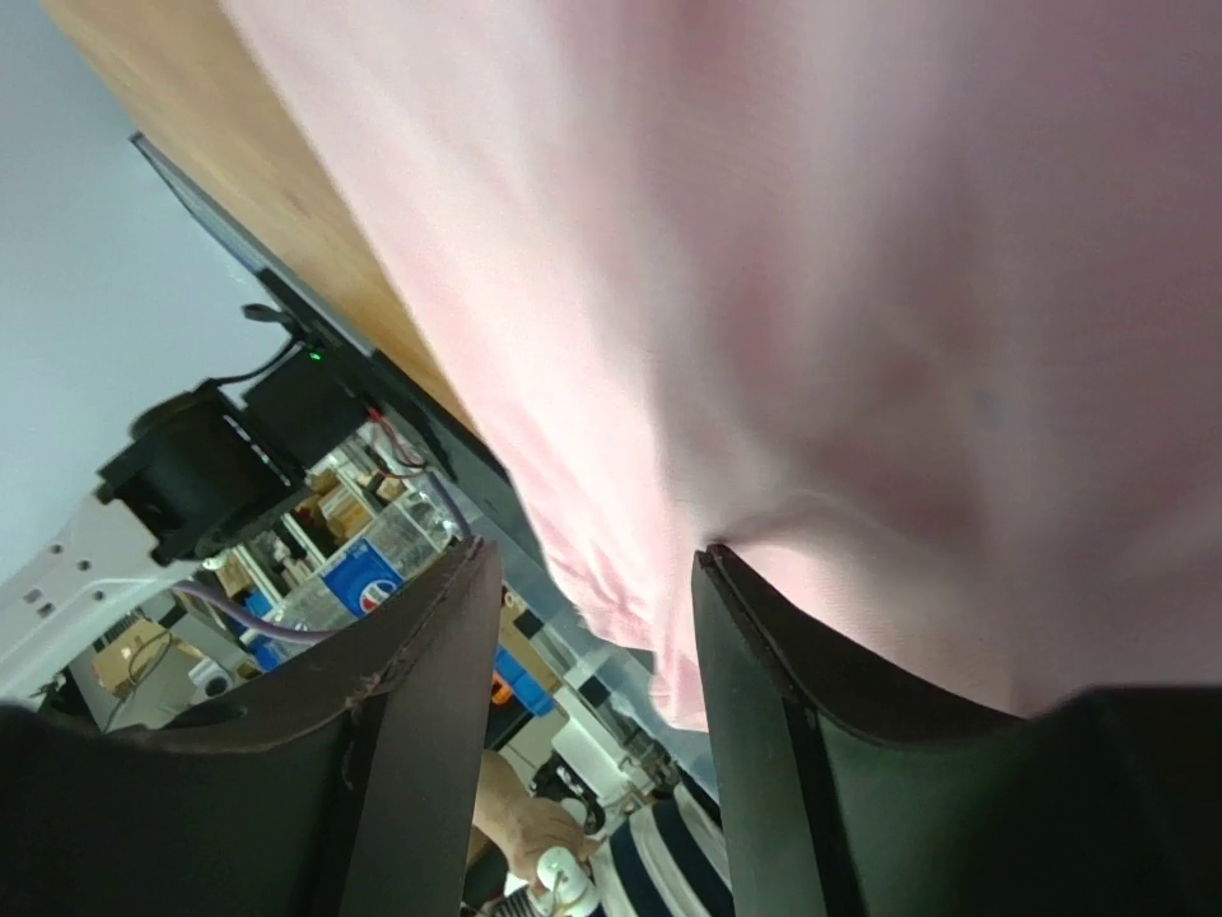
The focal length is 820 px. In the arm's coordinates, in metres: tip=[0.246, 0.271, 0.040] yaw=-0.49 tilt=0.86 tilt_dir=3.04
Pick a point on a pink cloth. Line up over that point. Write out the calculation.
Pink cloth: at (908, 288)
Going straight down, the gripper lands at: (699, 453)
Offset right in the image ≈ 0.019 m
Offset up in the image ≈ 0.073 m
Image right, in the arm's axes = (cos(yaw), sin(yaw)) = (cos(-0.49), sin(-0.49)) = (0.882, -0.471)
Image up, in the arm's axes = (-sin(yaw), cos(yaw)) = (0.471, 0.882)
Move = offset right * image right + offset up * image up = 0.019 * (0.882, -0.471) + 0.073 * (0.471, 0.882) = (0.051, 0.055) m
New position = tip + move = (0.246, 0.271) + (0.051, 0.055) = (0.297, 0.326) m
Length of the move = sqrt(0.051^2 + 0.055^2) = 0.075 m
Already lined up (within 0.02 m)? 0.075 >= 0.02, so no
